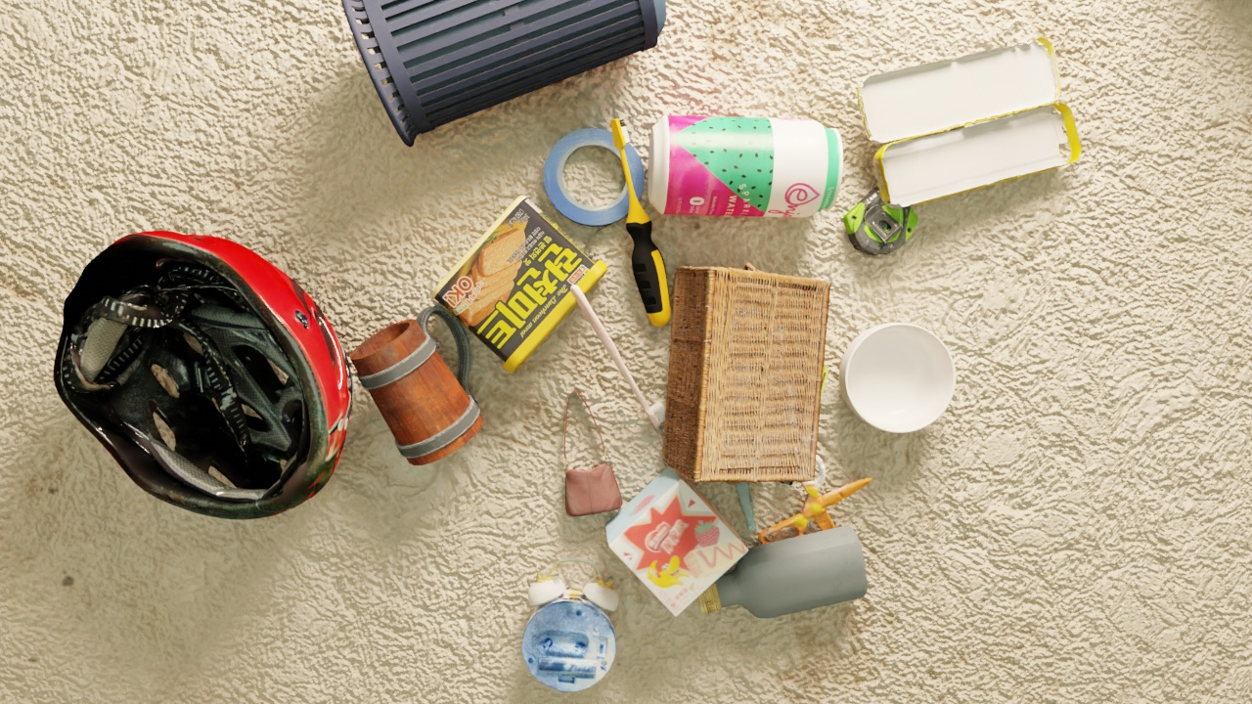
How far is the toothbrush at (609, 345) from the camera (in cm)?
82.2
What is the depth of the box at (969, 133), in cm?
84.0
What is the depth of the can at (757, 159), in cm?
81.5
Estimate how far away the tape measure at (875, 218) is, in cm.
85.1
